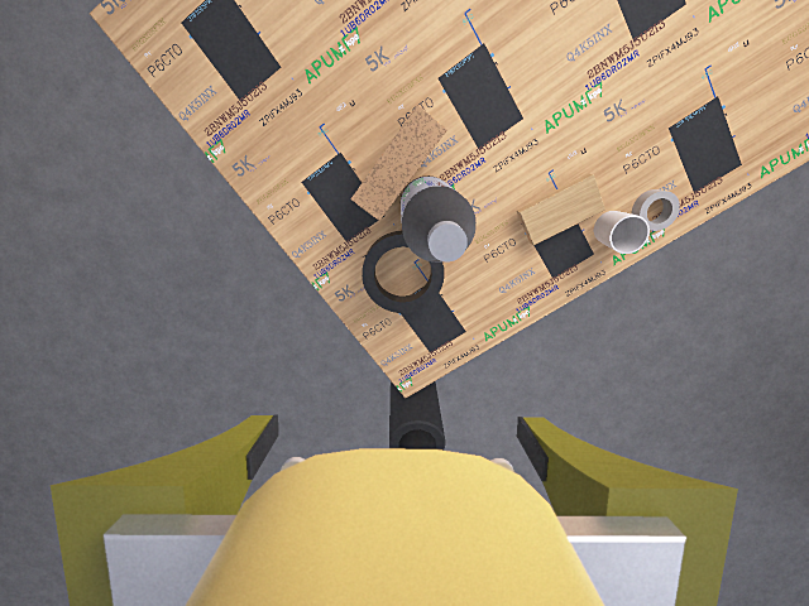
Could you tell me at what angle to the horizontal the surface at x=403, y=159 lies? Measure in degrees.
0 degrees.
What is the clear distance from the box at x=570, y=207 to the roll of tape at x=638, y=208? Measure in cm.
4.3 cm.
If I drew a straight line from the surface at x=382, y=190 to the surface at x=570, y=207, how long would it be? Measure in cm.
23.9 cm.
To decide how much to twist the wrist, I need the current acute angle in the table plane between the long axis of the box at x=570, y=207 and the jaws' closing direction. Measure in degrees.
29 degrees.
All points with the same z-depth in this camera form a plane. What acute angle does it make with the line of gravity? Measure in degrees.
68 degrees.
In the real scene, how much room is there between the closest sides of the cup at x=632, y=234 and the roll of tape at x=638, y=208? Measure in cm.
0.7 cm.
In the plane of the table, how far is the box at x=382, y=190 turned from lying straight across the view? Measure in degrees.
52 degrees.
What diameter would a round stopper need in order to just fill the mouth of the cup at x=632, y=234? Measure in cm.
4.4 cm.
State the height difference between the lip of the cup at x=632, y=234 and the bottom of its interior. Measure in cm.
4.3 cm.
